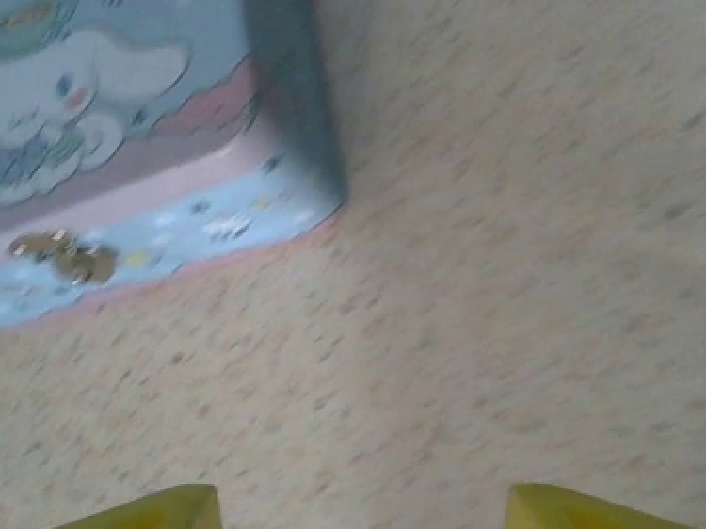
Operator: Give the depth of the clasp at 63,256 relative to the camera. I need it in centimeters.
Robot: 24.5
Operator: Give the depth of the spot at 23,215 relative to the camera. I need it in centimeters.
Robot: 22.7
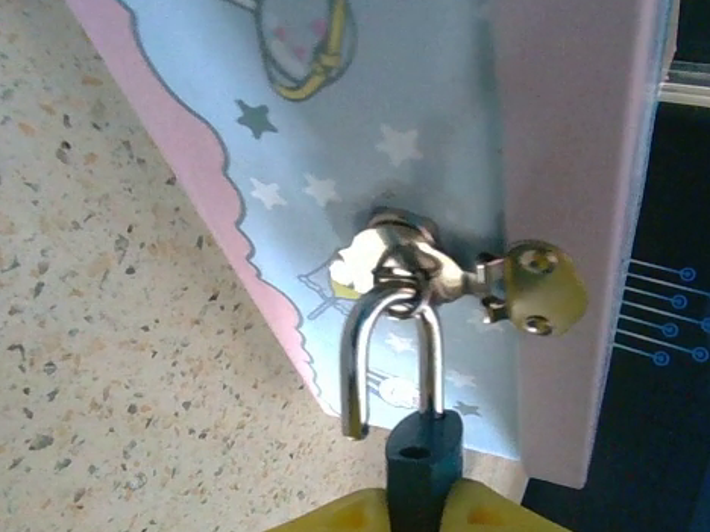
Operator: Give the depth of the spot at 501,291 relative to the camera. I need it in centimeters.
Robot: 9.3
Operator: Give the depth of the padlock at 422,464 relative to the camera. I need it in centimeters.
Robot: 8.0
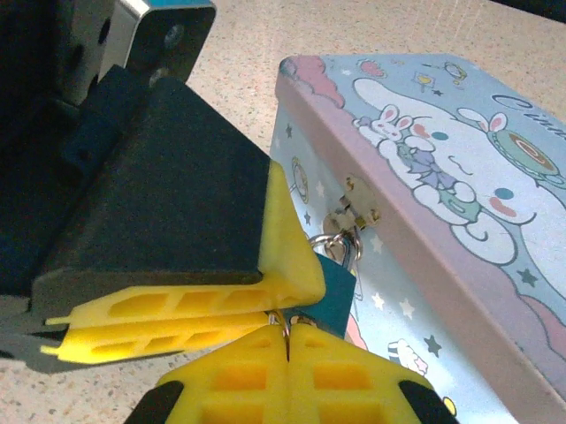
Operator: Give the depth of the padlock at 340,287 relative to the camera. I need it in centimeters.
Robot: 10.7
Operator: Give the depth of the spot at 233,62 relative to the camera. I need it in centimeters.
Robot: 34.1
